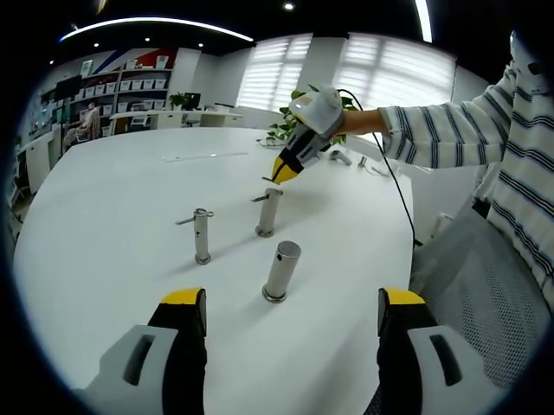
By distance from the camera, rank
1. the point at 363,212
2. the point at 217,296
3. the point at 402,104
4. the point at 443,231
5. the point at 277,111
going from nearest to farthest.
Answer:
the point at 217,296, the point at 443,231, the point at 363,212, the point at 402,104, the point at 277,111

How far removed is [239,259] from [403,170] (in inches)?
93.08

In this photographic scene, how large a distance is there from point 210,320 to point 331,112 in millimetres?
299

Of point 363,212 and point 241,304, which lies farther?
point 363,212

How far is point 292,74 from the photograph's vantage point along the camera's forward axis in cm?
260.9

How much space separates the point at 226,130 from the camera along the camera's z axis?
0.995 meters

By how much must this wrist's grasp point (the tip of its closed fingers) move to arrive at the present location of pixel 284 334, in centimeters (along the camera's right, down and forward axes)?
(-0.8, 5.3, 2.1)

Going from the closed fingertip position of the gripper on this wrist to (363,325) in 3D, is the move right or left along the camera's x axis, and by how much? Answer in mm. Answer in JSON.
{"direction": "right", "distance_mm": 77}

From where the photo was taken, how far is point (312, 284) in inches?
7.79

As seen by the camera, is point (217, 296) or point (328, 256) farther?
point (328, 256)

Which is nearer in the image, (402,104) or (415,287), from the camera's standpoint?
(415,287)

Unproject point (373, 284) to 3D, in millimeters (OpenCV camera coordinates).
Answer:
(116, 101, 217)

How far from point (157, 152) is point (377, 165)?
4.557 feet

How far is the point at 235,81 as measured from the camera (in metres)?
3.454

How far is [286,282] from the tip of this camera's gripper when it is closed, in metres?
0.041

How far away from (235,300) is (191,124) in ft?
15.607

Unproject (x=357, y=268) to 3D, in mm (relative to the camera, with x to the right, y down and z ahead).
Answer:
(97, 83, 239)

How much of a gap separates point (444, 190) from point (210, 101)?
5.588m

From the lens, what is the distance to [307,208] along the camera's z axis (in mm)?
359

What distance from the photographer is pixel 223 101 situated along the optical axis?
3823mm

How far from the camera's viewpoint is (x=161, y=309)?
0.067 metres

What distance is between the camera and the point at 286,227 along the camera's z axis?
28.5 centimetres

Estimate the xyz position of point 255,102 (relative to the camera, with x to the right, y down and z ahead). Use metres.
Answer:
(-0.692, -2.237, 3.256)

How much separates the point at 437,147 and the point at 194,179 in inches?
19.10

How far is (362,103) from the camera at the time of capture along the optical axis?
2053mm

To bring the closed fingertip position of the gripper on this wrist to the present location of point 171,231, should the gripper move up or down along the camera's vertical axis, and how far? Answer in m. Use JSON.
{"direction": "up", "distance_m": 0.031}

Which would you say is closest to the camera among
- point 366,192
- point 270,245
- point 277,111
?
point 270,245
